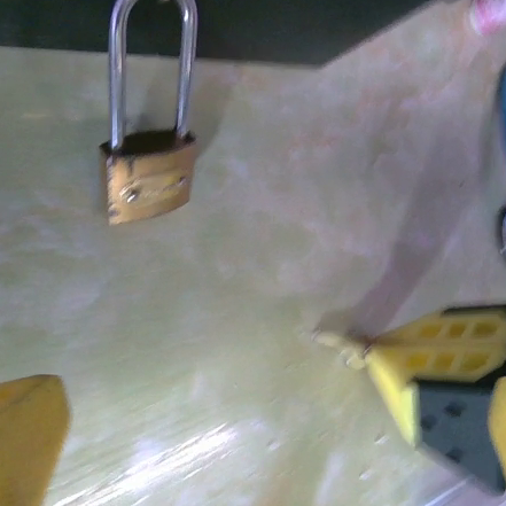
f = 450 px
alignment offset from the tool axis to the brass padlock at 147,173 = 4 centimetres left and 2 centimetres up.
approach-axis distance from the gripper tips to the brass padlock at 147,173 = 6 centimetres.
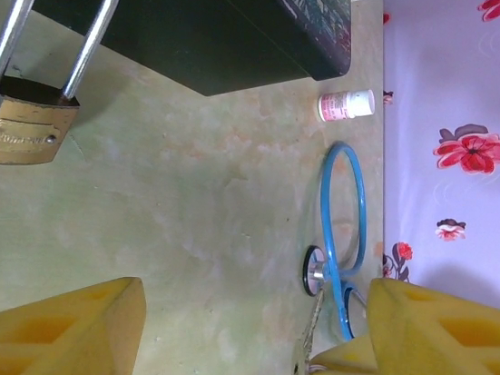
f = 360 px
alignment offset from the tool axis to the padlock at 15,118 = 7 centimetres left and 3 centimetres up.
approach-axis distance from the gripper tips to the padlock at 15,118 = 3 centimetres.
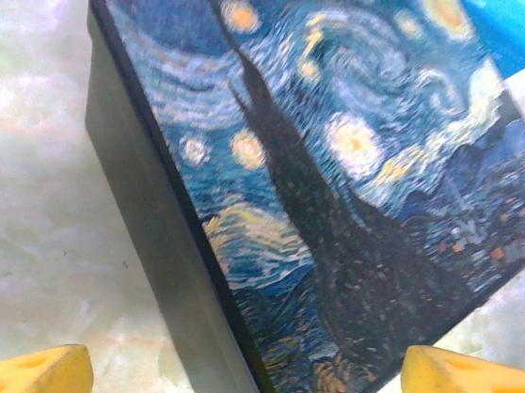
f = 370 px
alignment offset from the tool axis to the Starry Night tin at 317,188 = 3 centimetres right and 1 centimetre up.
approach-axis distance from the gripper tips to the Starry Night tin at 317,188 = 7 centimetres.
